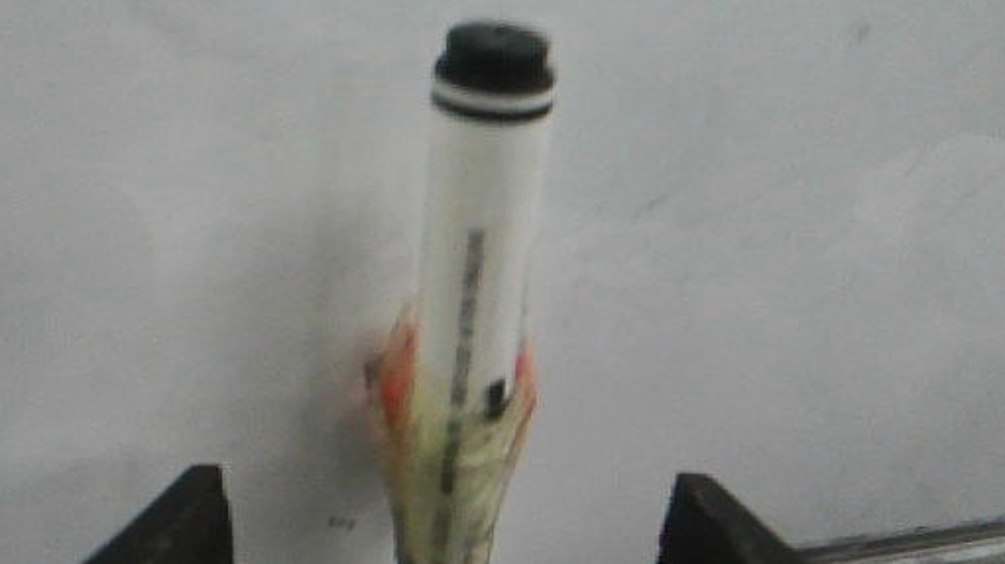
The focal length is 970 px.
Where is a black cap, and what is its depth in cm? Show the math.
Position in the image: (488, 56)
Edges: (441, 57), (545, 57)
Size in pixels = 545 - 441 = 104 px
Physical size ~ 1.3 cm
Depth = focal length * physical size / size in pixels = 970 * 1.3 / 104 = 12.1 cm
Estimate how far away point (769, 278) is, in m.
0.186
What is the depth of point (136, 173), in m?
0.126
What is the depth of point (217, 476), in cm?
10.8
